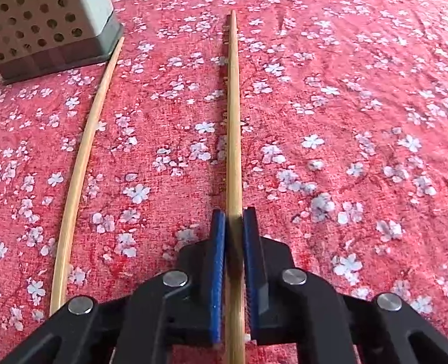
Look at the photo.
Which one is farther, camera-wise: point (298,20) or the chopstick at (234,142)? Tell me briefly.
Between point (298,20) and the chopstick at (234,142), the object deeper in the scene is point (298,20).
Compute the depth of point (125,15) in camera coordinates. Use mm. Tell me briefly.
Point (125,15) sits 260 millimetres from the camera.
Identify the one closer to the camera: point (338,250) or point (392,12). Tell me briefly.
From the camera's viewpoint, the closer of point (338,250) and point (392,12) is point (338,250).
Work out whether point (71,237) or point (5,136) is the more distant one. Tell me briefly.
Measured from the camera, the farther of point (71,237) and point (5,136) is point (5,136).
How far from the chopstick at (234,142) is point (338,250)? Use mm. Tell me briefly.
The actual distance between point (338,250) and the chopstick at (234,142) is close to 74 millimetres.
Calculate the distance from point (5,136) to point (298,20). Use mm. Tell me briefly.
As the crow flies, point (5,136) to point (298,20) is 251 millimetres.
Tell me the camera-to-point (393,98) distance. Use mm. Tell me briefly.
Along the camera's viewing axis, point (393,98) is 162 millimetres out.
